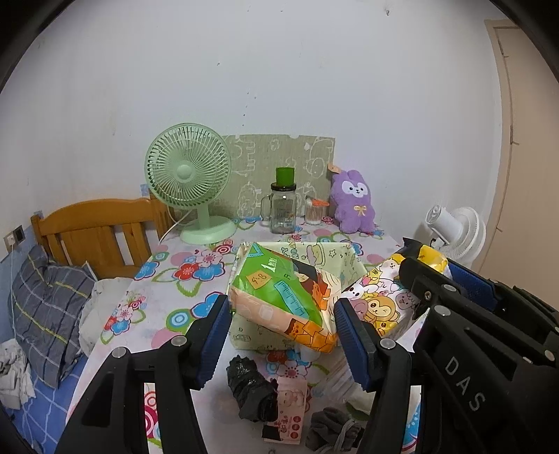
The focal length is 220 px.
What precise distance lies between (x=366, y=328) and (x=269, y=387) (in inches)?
6.37

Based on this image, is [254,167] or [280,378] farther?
[254,167]

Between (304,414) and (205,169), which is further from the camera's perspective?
(205,169)

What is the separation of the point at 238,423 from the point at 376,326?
8.12 inches

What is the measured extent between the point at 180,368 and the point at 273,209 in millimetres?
546

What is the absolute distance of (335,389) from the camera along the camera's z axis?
0.208m

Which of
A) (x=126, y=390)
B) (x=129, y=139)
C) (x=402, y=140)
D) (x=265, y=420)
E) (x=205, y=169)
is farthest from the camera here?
(x=402, y=140)

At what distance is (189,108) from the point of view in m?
0.536

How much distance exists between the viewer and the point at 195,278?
1.399 feet

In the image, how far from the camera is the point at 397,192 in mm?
749

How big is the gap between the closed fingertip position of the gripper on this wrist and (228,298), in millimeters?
38

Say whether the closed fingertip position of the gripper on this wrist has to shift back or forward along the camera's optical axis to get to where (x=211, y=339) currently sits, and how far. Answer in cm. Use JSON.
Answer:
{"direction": "back", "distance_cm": 5.4}

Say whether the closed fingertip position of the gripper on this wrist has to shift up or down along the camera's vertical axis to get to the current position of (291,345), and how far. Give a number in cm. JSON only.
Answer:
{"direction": "down", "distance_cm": 10.5}

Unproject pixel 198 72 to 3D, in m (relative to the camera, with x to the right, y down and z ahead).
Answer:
(-0.262, -0.541, 0.477)

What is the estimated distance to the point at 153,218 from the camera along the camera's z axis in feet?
2.131

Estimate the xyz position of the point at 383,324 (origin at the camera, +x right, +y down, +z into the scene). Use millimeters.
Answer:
(57, 45, 105)

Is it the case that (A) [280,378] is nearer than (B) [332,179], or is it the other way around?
(A) [280,378]

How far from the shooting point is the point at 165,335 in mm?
289

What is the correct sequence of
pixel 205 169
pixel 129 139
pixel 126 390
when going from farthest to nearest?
1. pixel 129 139
2. pixel 205 169
3. pixel 126 390

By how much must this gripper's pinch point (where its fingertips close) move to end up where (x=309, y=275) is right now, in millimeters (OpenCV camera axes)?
(17, -15, 1)

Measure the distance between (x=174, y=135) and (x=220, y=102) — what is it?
0.255m

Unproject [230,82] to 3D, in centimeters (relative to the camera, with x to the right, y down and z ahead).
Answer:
(-16.0, -49.8, 51.5)

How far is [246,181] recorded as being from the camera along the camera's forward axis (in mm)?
679

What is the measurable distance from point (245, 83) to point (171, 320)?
664mm

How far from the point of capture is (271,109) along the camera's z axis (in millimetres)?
576

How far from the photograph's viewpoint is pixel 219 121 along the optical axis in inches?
22.61

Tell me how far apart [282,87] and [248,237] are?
0.484 metres
